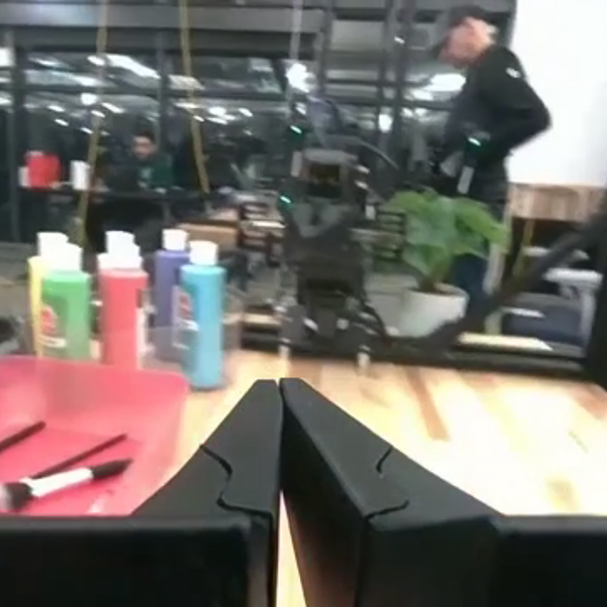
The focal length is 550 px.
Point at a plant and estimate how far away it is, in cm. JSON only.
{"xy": [454, 226], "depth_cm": 78.5}
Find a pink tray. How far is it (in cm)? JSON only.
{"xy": [98, 402], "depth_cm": 53.1}
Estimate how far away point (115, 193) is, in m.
4.510
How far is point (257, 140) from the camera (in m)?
4.415
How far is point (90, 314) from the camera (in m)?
0.572
